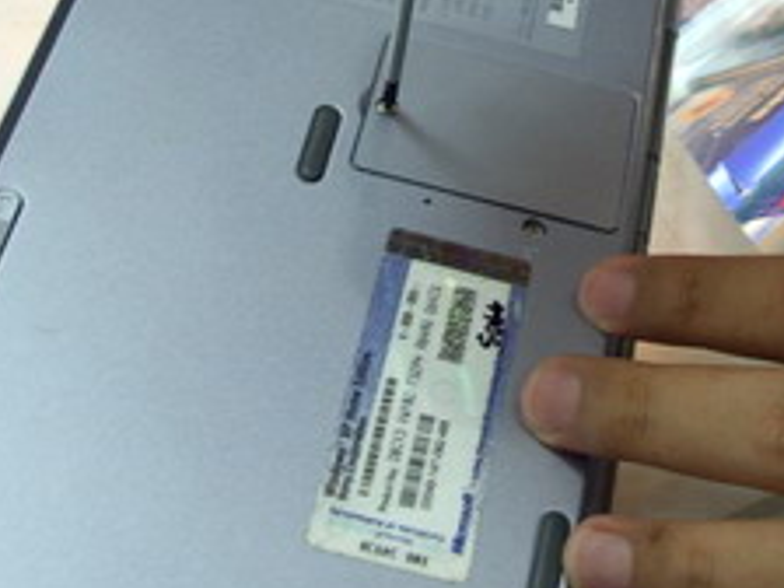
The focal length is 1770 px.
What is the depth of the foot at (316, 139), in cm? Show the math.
Edge pixels: (331, 105), (304, 183)
Actual span ~ 1.9 cm
Apparent span = sqrt((331 - 304)**2 + (183 - 105)**2) = 83 px
Depth = focal length * actual span / apparent span = 1770 * 1.9 / 83 = 40.5 cm
